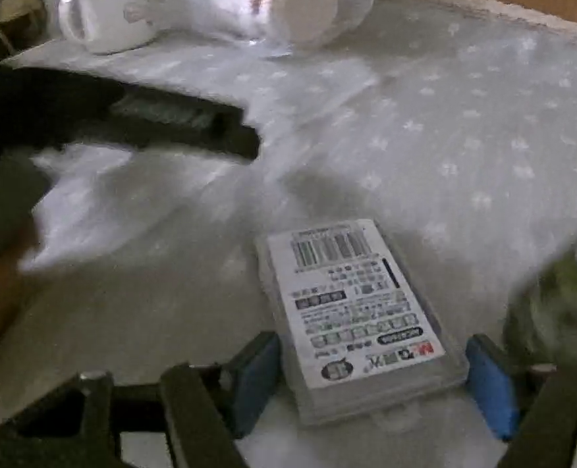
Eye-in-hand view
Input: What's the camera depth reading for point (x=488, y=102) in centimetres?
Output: 30.7 centimetres
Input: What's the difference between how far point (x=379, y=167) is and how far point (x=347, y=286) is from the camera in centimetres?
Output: 7.8 centimetres
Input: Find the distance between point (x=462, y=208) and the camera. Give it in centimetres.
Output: 21.9 centimetres
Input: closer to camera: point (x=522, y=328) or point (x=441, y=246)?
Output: Point (x=522, y=328)
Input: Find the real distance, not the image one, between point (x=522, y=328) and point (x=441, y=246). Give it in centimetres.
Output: 5.8 centimetres
